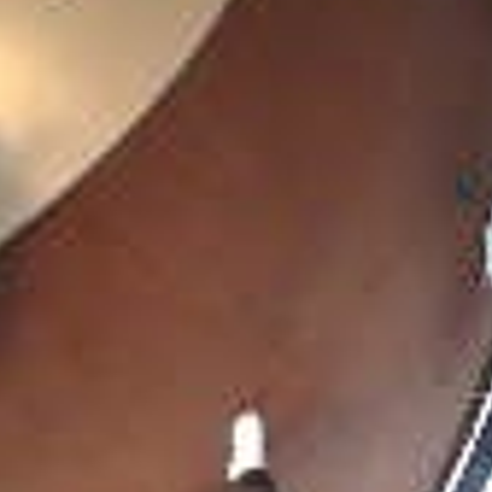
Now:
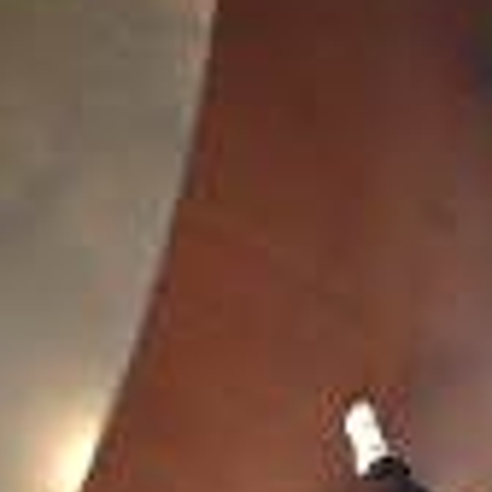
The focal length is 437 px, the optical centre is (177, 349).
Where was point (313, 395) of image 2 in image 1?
[212, 393]
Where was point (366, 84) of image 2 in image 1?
[349, 160]
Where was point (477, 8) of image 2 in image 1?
[481, 136]
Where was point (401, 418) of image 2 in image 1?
[283, 448]
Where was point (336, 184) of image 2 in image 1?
[293, 227]
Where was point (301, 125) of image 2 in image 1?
[282, 170]
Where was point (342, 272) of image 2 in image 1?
[273, 300]
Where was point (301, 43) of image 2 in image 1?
[309, 107]
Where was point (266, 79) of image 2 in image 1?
[269, 123]
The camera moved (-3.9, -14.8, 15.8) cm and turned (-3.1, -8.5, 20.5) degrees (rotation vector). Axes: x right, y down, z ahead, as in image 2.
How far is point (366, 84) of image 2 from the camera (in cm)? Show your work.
In image 1: (349, 160)
Lens distortion: too large to triangulate
Estimated depth ≈ 104.0 cm
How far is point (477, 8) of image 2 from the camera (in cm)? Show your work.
In image 1: (481, 136)
Lens distortion: too large to triangulate
Estimated depth ≈ 118.1 cm
